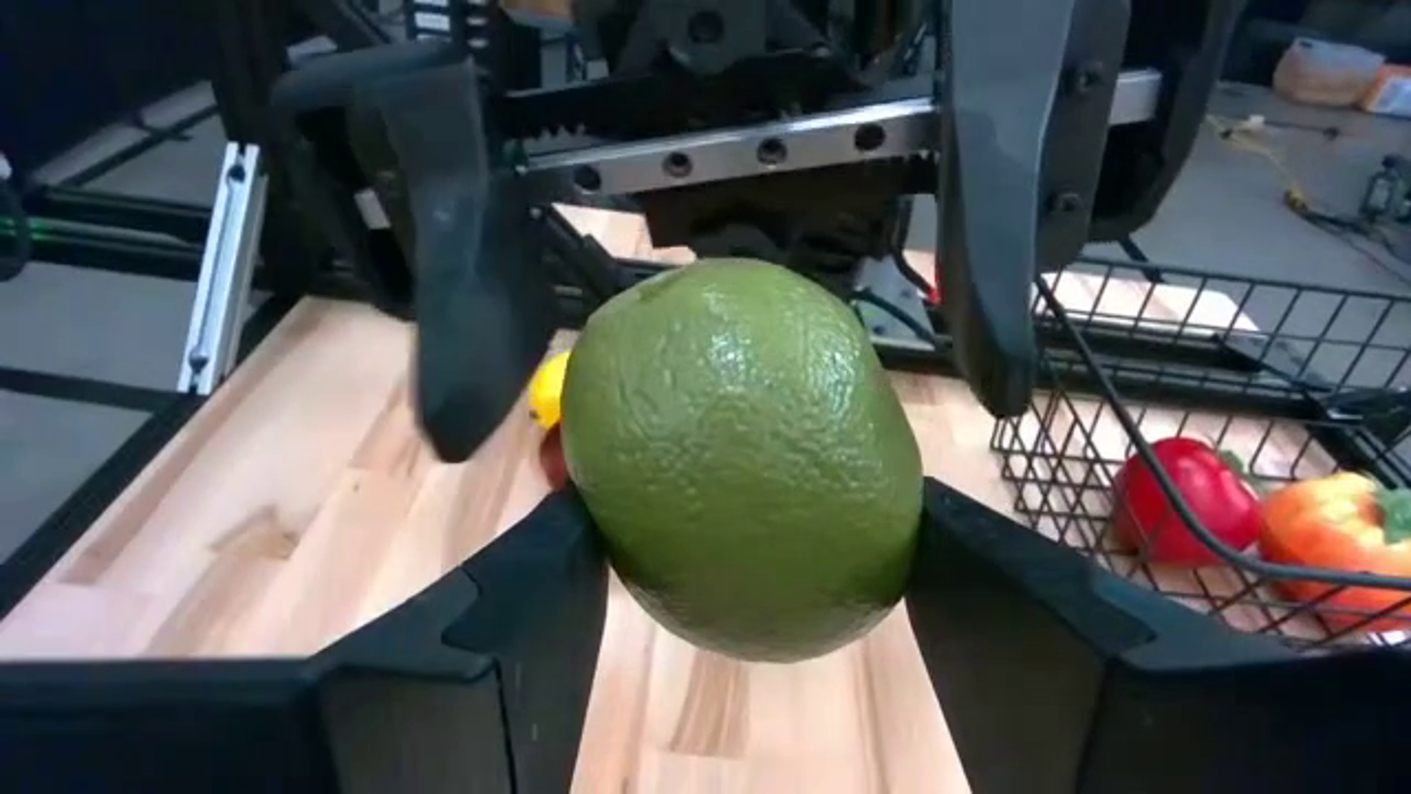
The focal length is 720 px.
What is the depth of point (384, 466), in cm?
38.8
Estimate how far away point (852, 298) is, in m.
0.491
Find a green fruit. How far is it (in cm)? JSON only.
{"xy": [741, 455], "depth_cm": 7.9}
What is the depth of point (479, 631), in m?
0.062
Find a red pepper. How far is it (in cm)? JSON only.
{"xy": [1149, 528], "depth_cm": 37.7}
